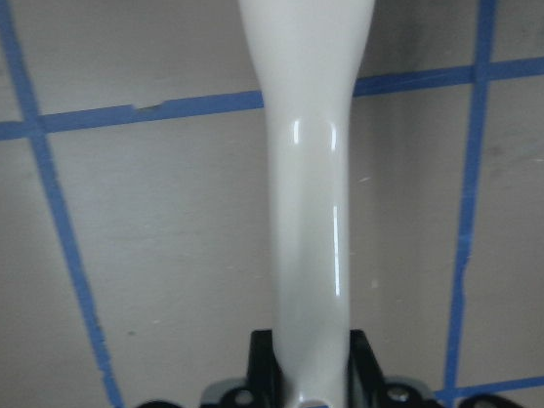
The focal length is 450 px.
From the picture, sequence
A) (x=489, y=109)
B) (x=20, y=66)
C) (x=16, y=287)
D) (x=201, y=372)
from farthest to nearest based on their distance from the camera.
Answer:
(x=201, y=372) → (x=16, y=287) → (x=489, y=109) → (x=20, y=66)

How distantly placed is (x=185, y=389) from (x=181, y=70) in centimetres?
22.2

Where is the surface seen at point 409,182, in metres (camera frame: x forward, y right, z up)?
(0.271, 0.082, 0.013)

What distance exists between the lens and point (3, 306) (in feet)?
0.942

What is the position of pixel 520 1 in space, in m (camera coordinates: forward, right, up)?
(0.233, 0.129, 0.106)

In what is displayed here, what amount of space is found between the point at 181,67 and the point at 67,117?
67 mm

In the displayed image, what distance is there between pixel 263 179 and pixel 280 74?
5.46 inches

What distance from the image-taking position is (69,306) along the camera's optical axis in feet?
0.953

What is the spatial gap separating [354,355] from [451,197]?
0.169 meters

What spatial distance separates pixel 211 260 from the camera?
28.4cm

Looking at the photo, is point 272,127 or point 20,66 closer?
point 272,127

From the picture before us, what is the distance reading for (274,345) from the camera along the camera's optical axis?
140 millimetres

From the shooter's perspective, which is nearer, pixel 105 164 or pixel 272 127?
pixel 272 127

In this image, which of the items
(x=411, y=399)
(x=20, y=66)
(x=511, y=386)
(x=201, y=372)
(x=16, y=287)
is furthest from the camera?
(x=511, y=386)

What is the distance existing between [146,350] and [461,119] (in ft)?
0.816

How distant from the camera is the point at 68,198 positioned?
26.1cm

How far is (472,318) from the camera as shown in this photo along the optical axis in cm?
31.7

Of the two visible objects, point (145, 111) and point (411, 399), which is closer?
point (411, 399)

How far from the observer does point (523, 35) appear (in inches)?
9.45

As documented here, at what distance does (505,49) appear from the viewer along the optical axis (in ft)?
0.795

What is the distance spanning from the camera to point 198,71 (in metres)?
0.237

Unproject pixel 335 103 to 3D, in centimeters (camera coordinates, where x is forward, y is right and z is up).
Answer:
(12.9, 1.8, 2.9)

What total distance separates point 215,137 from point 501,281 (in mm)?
214
